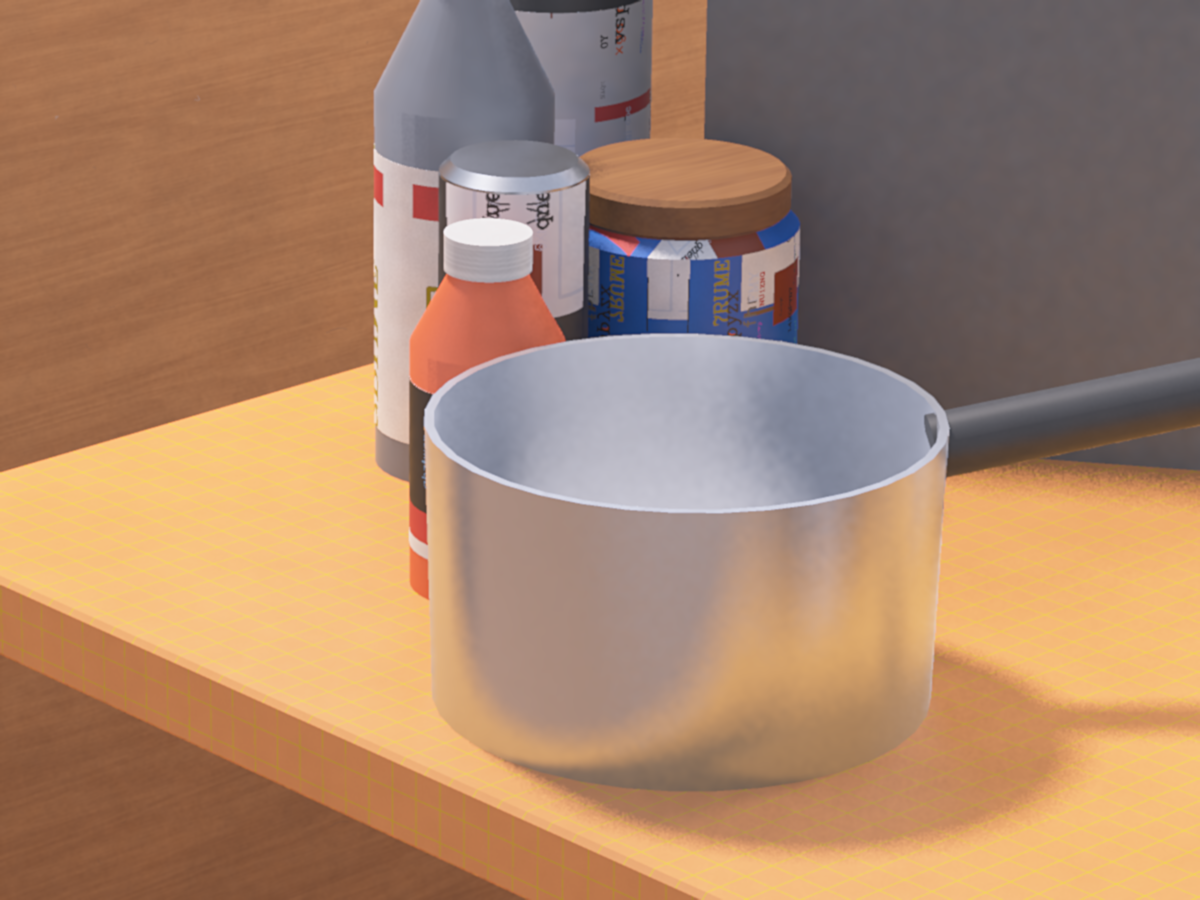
- How much is the distance from pixel (643, 610) to the pot located at (712, 594)?
- about 0.02 m
- How much distance separates the camera from the pot located at (712, 594)?
- about 1.57 m
- Pixel (338, 144) and pixel (1195, 269): distance?
- about 0.60 m
- What's the camera's distance to pixel (462, 711)?
- about 1.63 m
- Which is the more faraway one, pixel (980, 139) or pixel (338, 144)?
- pixel (338, 144)
- How far does the camera sit from pixel (607, 596)?
- about 1.58 m
- what is distance between pixel (462, 711) and pixel (607, 852)
- about 0.10 m
